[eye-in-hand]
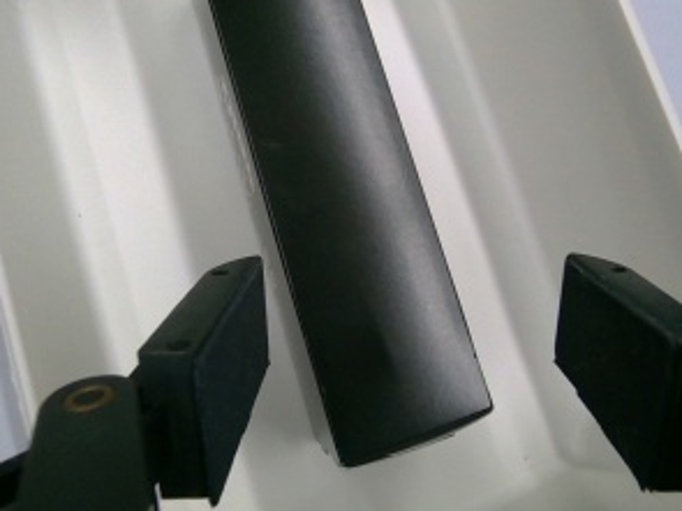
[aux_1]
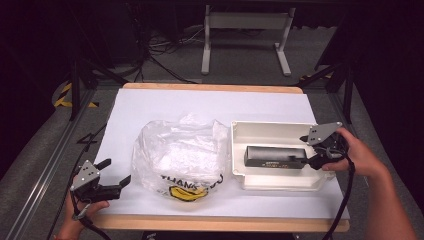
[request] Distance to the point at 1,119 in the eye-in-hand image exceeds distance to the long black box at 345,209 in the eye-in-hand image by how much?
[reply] 2.3 cm
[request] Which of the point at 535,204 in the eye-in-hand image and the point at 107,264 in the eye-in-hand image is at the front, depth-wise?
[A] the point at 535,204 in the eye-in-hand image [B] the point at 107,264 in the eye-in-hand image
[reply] B
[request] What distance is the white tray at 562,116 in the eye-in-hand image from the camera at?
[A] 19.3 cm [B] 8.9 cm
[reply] A
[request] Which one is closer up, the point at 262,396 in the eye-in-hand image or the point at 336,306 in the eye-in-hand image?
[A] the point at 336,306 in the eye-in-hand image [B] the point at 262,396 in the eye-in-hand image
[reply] A
